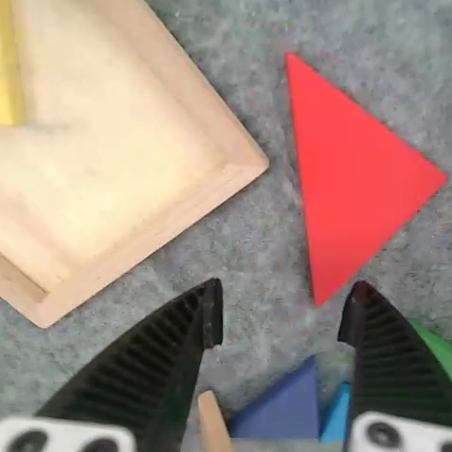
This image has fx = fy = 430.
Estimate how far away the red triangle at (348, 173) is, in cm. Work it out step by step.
Real span ≈ 4.5 cm
Endpoints: (299, 179), (432, 163)
Apparent span = √((432 - 299)² + (179 - 163)²) = 134 px
Distance from the camera = focal length × real span / apparent span = 430 × 4.5 / 134 = 14.4 cm
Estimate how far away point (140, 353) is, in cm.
9.3
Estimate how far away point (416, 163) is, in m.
0.145
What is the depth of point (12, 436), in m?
0.069
